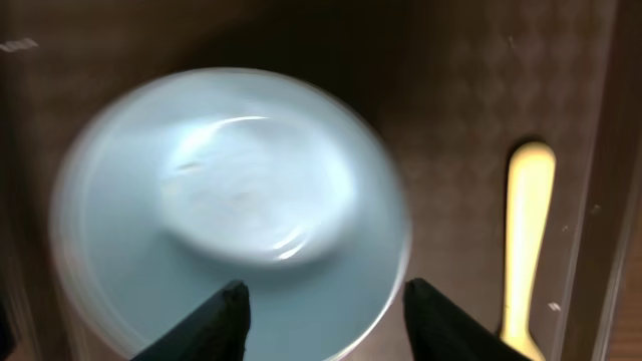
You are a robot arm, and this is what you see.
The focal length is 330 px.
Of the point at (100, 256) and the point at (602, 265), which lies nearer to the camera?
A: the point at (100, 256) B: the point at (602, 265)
A
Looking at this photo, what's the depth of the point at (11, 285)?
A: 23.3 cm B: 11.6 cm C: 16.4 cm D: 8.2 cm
C
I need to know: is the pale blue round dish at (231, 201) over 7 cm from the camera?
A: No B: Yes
B
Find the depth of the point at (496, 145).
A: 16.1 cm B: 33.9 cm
A
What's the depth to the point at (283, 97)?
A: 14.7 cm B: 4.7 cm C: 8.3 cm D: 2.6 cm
A
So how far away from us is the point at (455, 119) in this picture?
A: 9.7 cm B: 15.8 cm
B
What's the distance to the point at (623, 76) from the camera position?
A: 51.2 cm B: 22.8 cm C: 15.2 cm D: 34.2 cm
C
